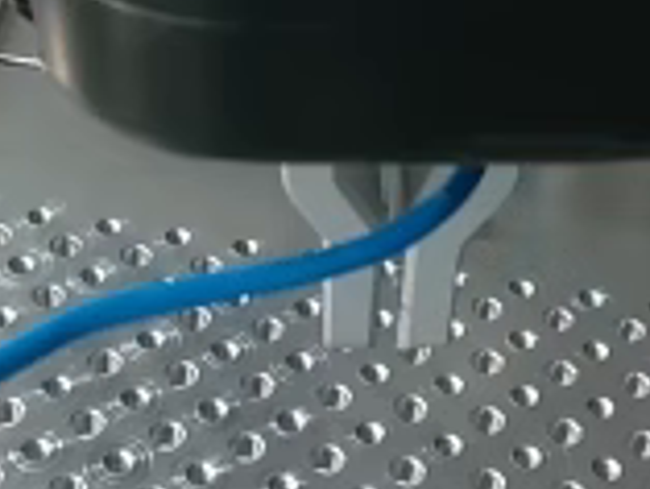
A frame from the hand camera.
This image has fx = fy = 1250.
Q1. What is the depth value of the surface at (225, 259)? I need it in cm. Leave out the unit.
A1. 35.5

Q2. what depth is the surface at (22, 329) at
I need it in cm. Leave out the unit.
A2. 32.8

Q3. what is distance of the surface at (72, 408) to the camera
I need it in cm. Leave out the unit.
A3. 31.1

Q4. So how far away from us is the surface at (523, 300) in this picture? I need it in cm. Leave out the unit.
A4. 35.7

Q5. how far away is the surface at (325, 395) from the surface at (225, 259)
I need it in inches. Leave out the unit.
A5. 2.1

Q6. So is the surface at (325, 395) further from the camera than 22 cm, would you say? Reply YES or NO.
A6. YES

